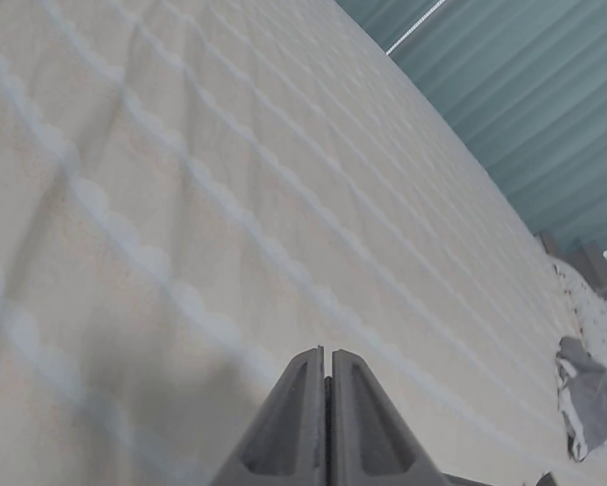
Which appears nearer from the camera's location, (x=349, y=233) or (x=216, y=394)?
(x=216, y=394)

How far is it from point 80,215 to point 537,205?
189.2 cm

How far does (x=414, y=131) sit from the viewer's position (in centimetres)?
64.0

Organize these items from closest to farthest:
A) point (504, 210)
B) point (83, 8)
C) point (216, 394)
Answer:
point (216, 394) < point (83, 8) < point (504, 210)

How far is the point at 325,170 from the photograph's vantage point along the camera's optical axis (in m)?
0.327

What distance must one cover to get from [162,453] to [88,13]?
13.88 inches

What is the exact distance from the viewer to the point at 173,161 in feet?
0.679

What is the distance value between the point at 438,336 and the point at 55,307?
342 millimetres

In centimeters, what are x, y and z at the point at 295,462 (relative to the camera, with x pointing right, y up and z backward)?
(-0.2, -4.4, -5.5)

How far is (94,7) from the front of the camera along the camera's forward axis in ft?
0.689

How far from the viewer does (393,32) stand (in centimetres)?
112.6

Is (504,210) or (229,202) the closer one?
(229,202)

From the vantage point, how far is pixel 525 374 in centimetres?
43.0

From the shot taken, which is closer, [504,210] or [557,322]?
[557,322]

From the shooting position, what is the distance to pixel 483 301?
44.5cm

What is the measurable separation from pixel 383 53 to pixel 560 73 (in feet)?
2.864

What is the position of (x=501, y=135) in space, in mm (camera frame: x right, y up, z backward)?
(968, 503, -1235)

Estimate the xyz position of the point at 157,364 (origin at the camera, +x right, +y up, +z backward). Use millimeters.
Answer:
(-77, -65, -150)

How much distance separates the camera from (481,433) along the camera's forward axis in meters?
0.289

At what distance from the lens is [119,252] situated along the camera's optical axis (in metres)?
0.160

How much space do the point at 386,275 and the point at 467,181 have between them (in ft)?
1.969

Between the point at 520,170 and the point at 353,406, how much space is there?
170.8 centimetres

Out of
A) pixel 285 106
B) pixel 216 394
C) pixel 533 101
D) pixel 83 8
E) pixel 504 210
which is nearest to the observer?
pixel 216 394
